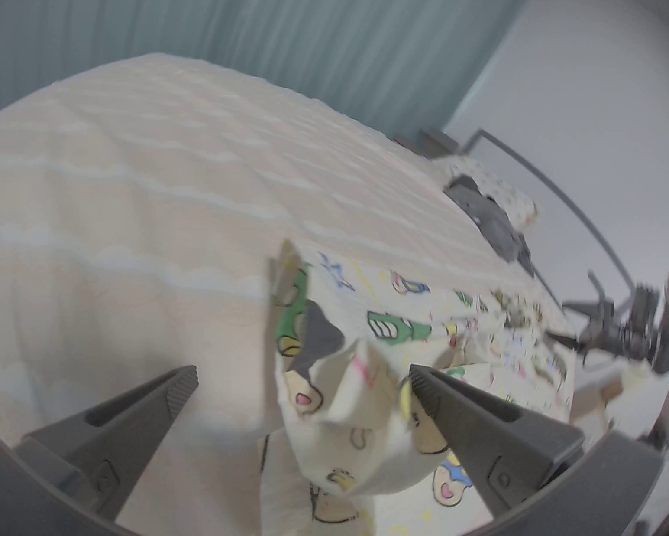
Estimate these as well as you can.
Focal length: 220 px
So how far away from us is the surface at x=280, y=161 in this picture?
10.1 in.
I'd like the distance from the camera to the surface at x=277, y=65.
36.2 in.
If I'm looking through this camera, how far away is the surface at x=356, y=172?
15.1 in.
Depth of the surface at x=344, y=178 from the viewer?
12.9 in.
i need the depth for the surface at x=394, y=76
47.3 in.
Tell me which of the surface at x=115, y=367 and the surface at x=479, y=263 sits nearer to the lens.
The surface at x=115, y=367.
